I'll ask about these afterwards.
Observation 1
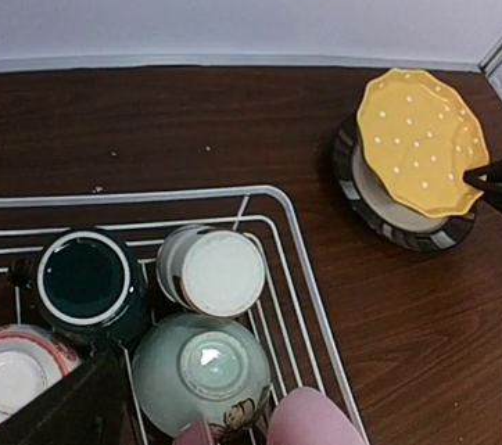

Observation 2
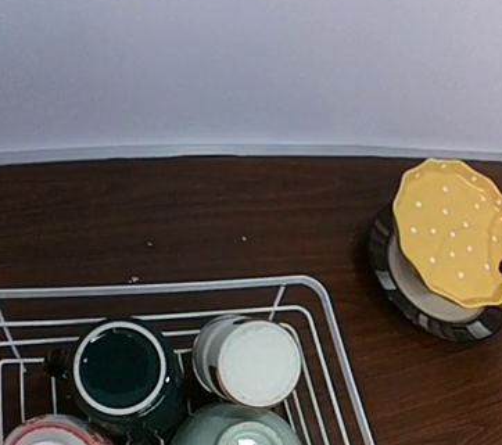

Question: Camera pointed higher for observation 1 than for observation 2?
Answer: No

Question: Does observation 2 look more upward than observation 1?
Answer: Yes

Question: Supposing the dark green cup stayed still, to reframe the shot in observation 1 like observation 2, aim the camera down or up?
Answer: Up

